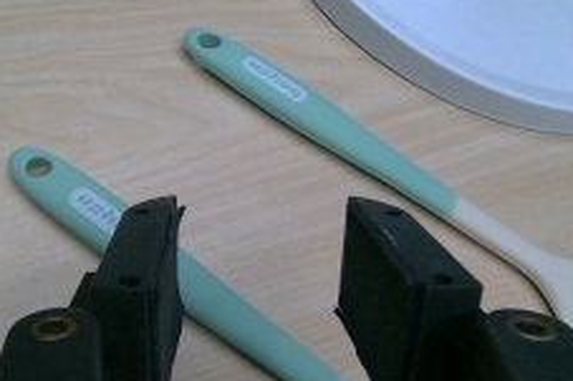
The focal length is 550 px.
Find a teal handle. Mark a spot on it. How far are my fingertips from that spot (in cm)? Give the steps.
Where the fingertips would meet: at (276, 255), depth ~ 11.2 cm
Teal handle: at (256, 76), depth ~ 18.1 cm
Forward = object depth - fingertip depth = 18.1 - 11.2 = 6.9 cm
Right of the fingertips ~ 0.0 cm
Down from the fingertips ~ -5.8 cm
Distance = sqrt(forward**2 + right**2 + down**2) = sqrt(6.9**2 + 0.0**2 + (-5.8)**2) = 9.0 cm
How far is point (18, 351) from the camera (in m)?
0.069
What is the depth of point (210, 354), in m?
0.142
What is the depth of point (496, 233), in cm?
17.8
